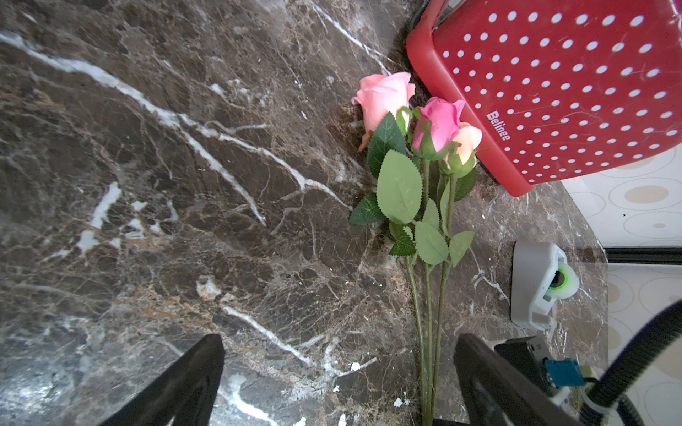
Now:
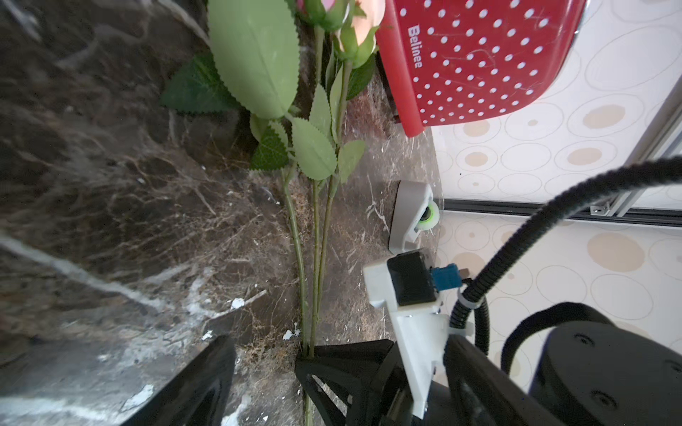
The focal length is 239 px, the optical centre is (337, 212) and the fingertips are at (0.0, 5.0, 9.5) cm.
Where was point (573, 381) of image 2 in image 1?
out of view
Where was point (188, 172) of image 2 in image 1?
[322, 274]
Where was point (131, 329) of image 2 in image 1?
[295, 376]
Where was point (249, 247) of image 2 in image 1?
[361, 322]
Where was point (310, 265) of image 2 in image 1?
[414, 337]
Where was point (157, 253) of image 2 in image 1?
[307, 327]
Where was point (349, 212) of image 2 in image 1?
[451, 284]
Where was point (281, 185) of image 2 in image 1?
[381, 271]
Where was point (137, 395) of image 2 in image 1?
[298, 422]
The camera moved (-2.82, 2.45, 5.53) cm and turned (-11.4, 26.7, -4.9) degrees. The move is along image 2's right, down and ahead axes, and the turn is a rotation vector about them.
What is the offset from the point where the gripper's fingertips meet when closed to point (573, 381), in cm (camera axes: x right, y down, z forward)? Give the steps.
Same point in image 1: out of view, so can't triangulate
Depth by eye ≈ 9.5 cm
Right of the camera ≈ 9.4 cm
Down from the camera ≈ 6.3 cm
Offset = (right, down, depth) − fingertips = (9.4, 6.3, 9.5) − (0.0, 5.0, 9.5) = (9.4, 1.3, 0.0) cm
Between the fingers? no
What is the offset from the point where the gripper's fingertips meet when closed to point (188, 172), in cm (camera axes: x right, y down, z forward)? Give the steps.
Same point in image 1: (322, 274)
Lens distortion: small, but non-square pixels can throw off triangulation
Depth by eye ≈ 12.6 cm
Right of the camera = (x − centre x) × depth / focal length = (188 − 337) × 12.6 / 239 = -7.9 cm
Down from the camera = (y − centre y) × depth / focal length = (172 − 212) × 12.6 / 239 = -2.1 cm
Offset = (right, down, depth) − fingertips = (-7.9, -2.1, 12.6) − (0.0, 5.0, 9.5) = (-7.9, -7.1, 3.1) cm
Between the fingers? no
